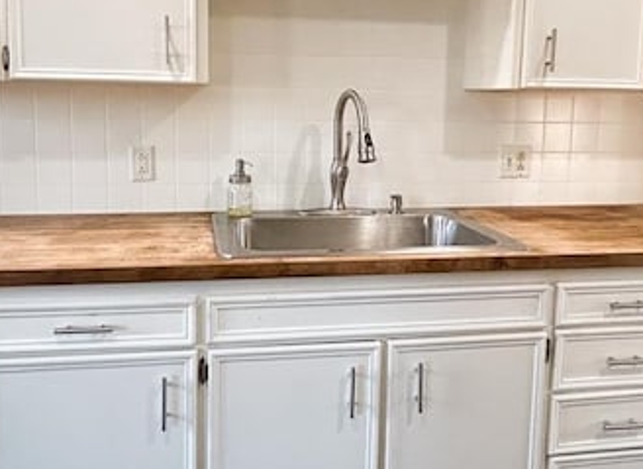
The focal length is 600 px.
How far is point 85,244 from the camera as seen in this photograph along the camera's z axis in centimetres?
164

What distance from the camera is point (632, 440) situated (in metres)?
1.90

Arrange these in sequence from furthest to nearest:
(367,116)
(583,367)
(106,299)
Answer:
(367,116), (583,367), (106,299)

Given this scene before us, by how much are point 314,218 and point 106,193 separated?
2.37ft

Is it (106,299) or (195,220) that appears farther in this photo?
(195,220)

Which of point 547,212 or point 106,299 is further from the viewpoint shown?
point 547,212

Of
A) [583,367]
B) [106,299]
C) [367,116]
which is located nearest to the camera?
[106,299]

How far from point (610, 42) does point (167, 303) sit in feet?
5.23

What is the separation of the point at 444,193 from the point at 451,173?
0.08 metres

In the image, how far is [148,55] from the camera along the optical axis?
1.67 meters

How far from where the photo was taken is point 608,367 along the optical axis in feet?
6.03

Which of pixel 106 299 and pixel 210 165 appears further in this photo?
pixel 210 165

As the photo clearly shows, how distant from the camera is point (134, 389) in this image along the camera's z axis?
154cm

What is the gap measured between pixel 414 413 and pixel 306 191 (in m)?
0.84

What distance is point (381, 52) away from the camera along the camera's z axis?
2.13m

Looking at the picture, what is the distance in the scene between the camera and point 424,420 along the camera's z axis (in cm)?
173

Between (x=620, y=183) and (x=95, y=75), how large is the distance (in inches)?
79.2

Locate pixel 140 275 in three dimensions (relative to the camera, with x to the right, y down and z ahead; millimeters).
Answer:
(-442, 95, 1464)

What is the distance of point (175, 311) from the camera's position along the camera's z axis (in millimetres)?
1522

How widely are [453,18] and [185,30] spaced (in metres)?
1.03

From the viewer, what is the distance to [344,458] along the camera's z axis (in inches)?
67.2

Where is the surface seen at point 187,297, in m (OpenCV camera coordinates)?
(-0.34, 0.15, 1.52)

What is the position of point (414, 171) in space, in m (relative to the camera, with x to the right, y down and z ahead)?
(0.34, -0.24, 2.25)
